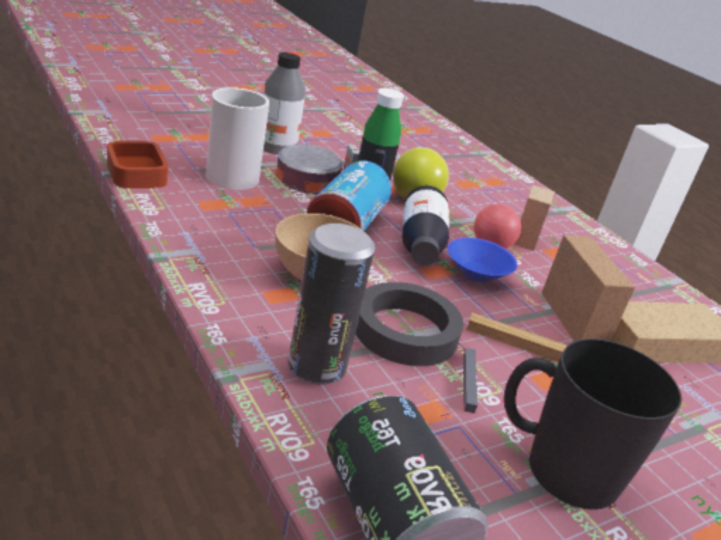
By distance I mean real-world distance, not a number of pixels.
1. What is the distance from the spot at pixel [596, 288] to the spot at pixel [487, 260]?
15.6 centimetres
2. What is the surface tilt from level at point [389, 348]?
89°
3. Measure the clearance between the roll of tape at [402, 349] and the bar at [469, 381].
0.8 centimetres
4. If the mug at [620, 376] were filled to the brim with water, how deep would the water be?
9.9 centimetres
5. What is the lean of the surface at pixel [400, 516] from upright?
43°
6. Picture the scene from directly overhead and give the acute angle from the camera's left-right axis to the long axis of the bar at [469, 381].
83°
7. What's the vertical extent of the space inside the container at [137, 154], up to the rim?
2.0 centimetres
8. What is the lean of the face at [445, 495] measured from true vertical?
87°
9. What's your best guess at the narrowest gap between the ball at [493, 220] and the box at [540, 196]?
0.7 centimetres
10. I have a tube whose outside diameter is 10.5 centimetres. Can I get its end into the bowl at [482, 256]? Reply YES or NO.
NO
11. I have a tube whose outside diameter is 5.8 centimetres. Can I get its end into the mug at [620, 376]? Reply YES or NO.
YES
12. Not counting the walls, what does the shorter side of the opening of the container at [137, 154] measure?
5.2 centimetres
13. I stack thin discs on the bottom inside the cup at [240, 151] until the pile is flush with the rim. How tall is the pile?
9.9 centimetres
